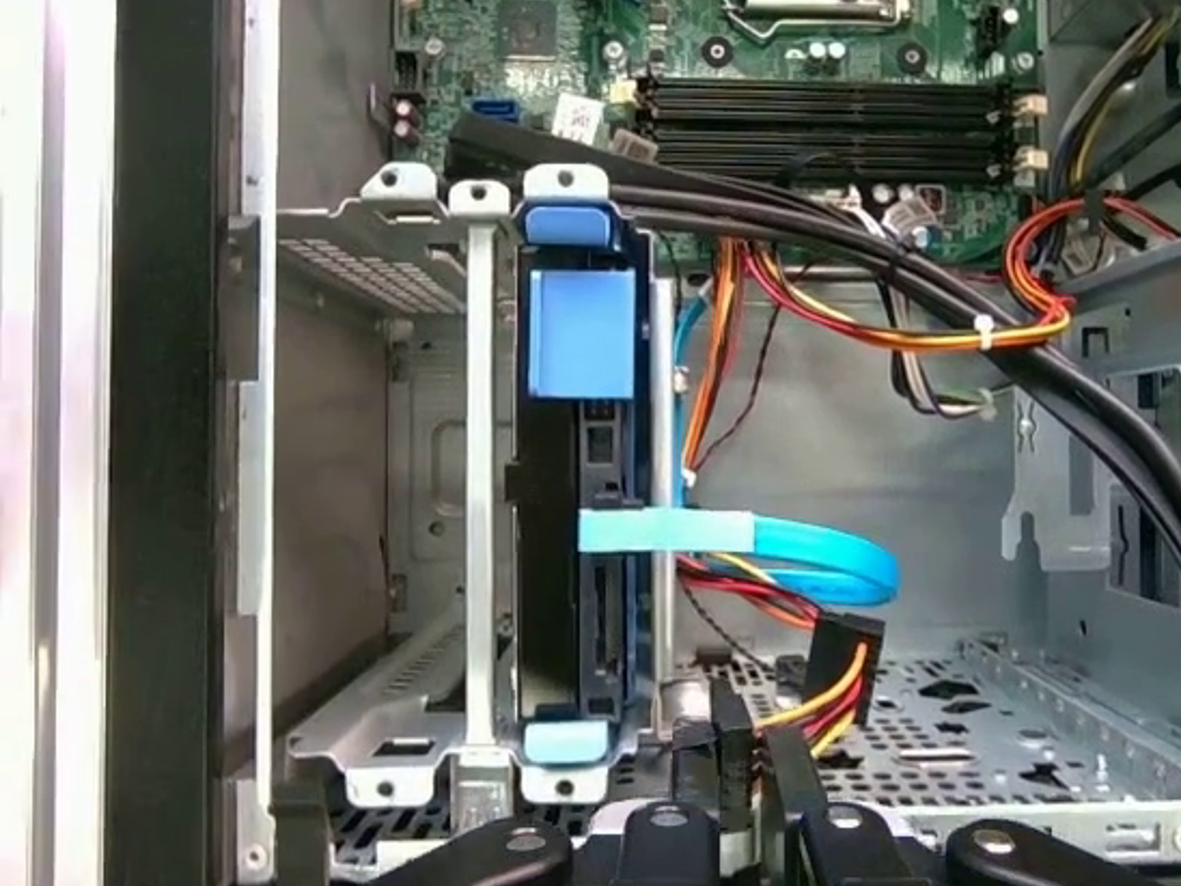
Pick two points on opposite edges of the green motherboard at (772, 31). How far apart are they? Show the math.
Physical size ≈ 24.5 cm
Edges: (395, 31), (1037, 31)
Size in pixels = 1037 − 395 = 642 px
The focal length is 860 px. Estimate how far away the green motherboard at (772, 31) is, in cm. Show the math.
Distance from the camera = focal length × physical size / size in pixels = 860 × 24.5 / 642 = 32.8 cm
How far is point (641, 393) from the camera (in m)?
0.184
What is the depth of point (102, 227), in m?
0.324
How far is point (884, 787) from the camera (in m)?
0.203
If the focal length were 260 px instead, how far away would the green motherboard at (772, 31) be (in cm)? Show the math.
Distance from the camera = focal length × physical size / size in pixels = 260 × 24.5 / 642 = 9.9 cm
